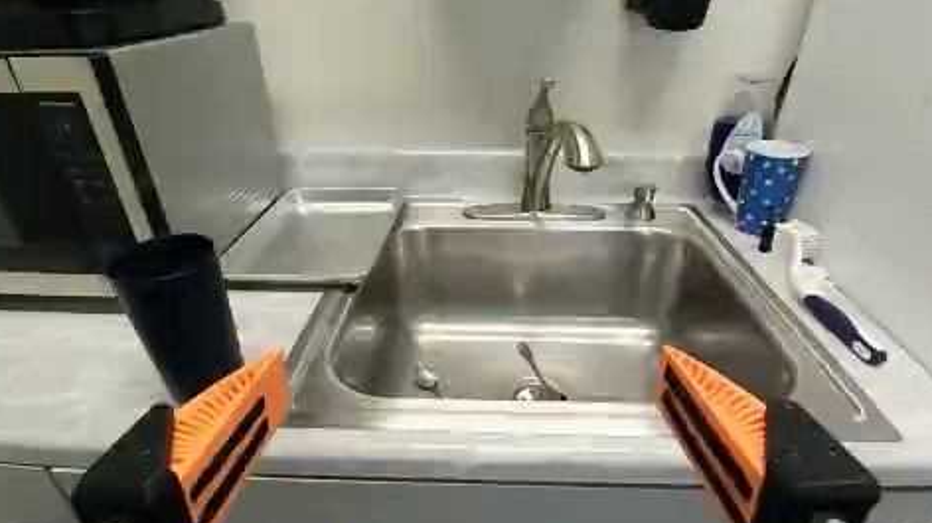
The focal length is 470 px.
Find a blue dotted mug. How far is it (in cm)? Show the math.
Location: (776, 164)
Edge pixels: (765, 225), (781, 140)
Span in the image = √((781 - 765)² + (225 - 140)²) = 86 px
Real span ≈ 13.6 cm
Depth = focal length · real span / span in the image = 470 · 13.6 / 86 = 74.3 cm
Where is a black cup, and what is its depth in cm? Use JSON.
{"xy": [166, 279], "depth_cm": 39.9}
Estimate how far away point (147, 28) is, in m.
0.565
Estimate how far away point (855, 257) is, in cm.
62.6
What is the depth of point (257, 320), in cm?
61.0
